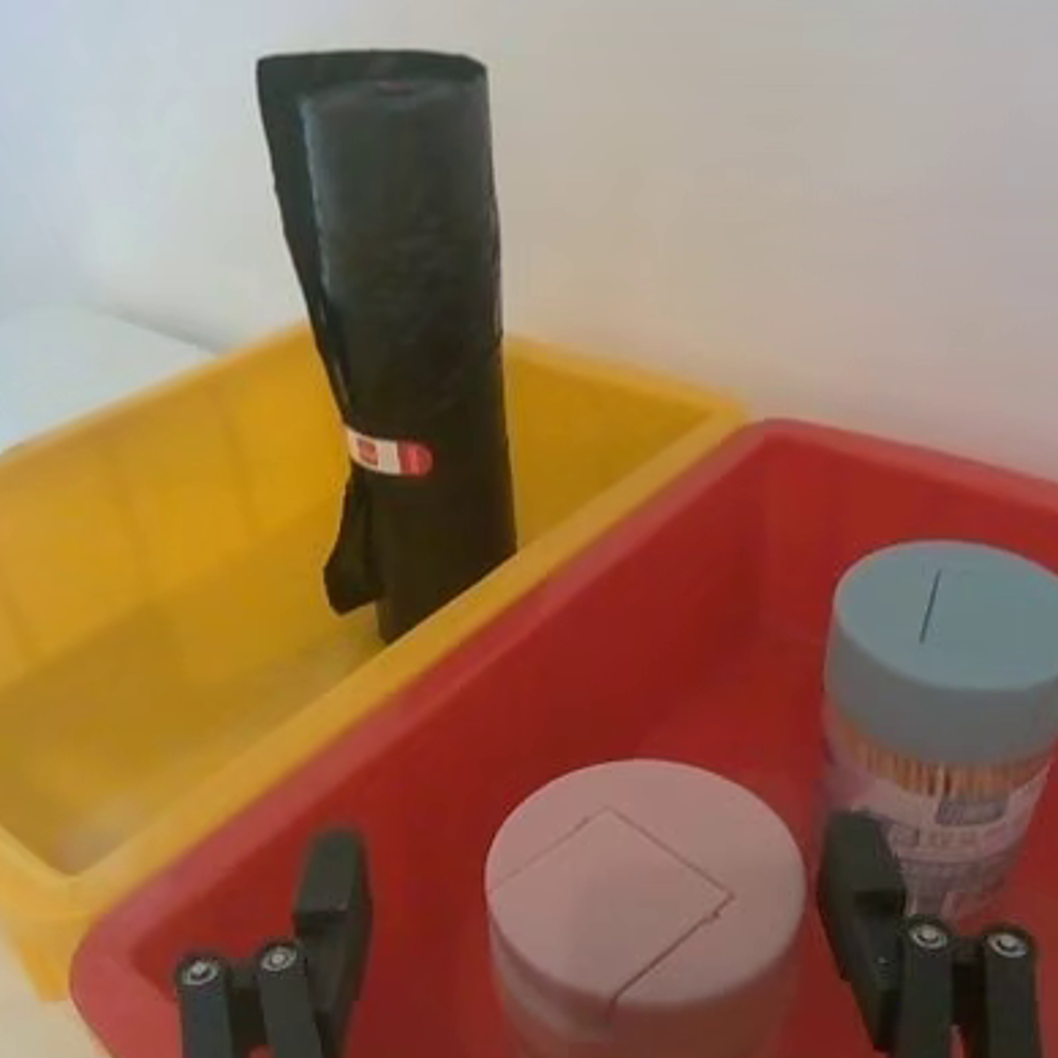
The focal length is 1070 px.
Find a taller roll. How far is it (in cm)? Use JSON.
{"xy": [379, 134], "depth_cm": 24.1}
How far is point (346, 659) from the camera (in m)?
0.351
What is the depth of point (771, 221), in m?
0.326
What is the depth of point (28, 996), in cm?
24.6
